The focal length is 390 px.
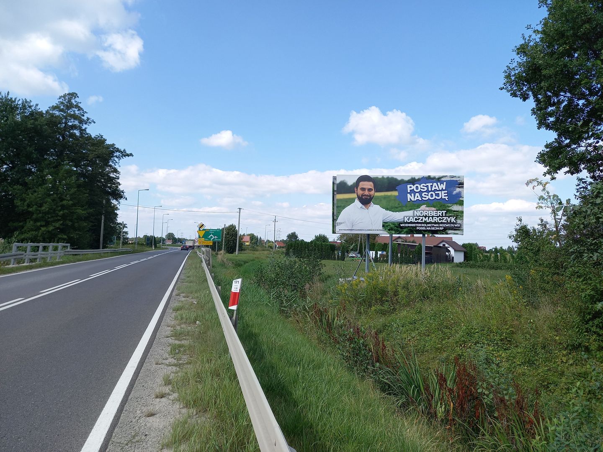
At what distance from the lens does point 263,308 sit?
1111cm

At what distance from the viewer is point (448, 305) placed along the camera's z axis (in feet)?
39.0

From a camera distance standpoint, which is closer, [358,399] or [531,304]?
[358,399]

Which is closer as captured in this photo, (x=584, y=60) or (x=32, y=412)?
(x=32, y=412)

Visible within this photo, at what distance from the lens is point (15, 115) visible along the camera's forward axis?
38.2m

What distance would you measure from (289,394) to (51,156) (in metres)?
48.4

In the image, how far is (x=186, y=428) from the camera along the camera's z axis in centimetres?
346

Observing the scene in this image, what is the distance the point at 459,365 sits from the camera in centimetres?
640

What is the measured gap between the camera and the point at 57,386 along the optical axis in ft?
15.0

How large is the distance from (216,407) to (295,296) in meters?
9.93

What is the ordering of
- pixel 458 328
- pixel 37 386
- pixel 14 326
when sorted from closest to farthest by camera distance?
pixel 37 386 → pixel 14 326 → pixel 458 328

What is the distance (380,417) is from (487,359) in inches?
188

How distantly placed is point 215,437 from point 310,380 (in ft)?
7.03

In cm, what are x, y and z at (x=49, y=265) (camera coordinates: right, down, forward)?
(-1408, 221, 2177)

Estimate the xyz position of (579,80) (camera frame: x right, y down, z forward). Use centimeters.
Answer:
(911, -476, 1277)

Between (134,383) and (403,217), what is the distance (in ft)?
60.9

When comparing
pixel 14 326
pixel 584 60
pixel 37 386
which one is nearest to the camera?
pixel 37 386

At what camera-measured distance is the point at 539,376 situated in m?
7.42

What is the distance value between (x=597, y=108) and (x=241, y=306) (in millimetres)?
12743

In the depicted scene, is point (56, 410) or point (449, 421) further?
point (449, 421)

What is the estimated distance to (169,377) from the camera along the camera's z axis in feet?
16.0

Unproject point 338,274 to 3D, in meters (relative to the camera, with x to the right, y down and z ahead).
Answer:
(1.79, 2.33, 18.80)

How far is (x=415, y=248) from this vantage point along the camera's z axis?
66000 mm
